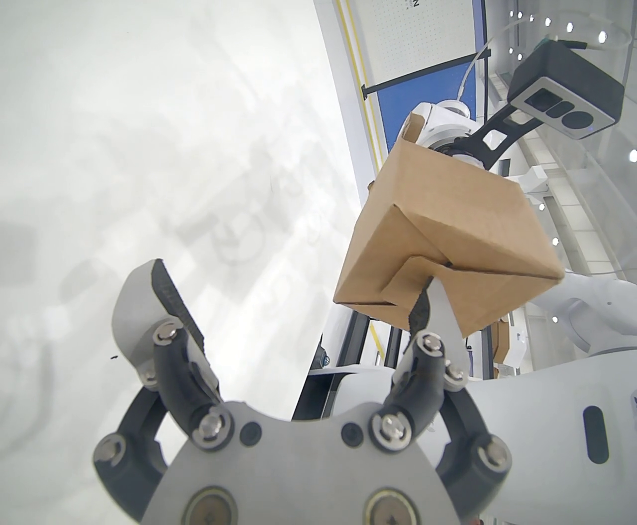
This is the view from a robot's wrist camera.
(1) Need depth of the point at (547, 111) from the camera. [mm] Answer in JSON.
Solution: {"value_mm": 145}
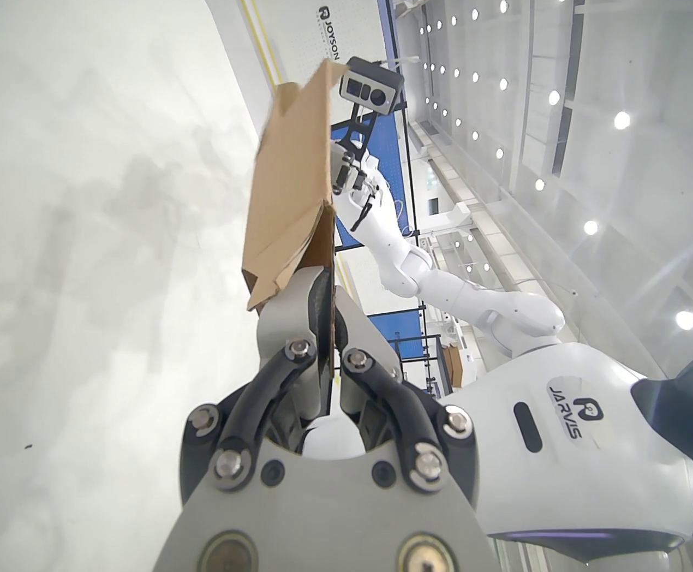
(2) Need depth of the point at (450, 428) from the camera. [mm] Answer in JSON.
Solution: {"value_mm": 71}
